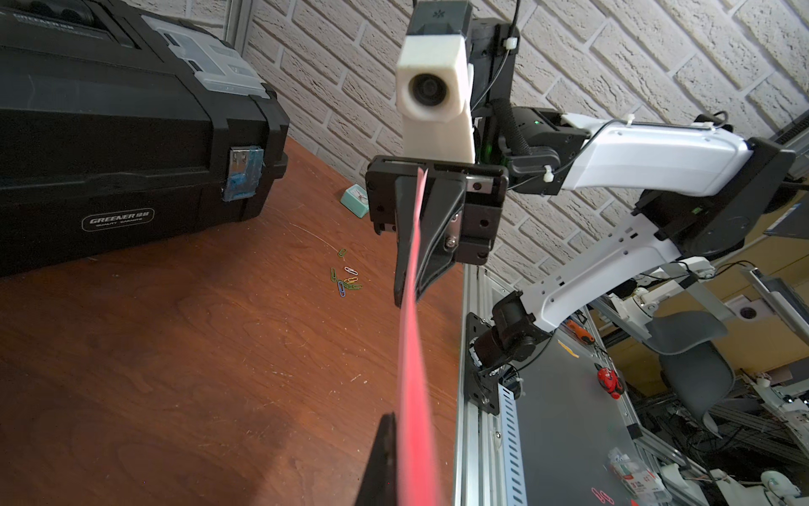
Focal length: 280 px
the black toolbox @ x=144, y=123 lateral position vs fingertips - 9.0 in to the left
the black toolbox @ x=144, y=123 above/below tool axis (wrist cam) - 3.0 in up
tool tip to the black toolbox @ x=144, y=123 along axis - 8.6 in
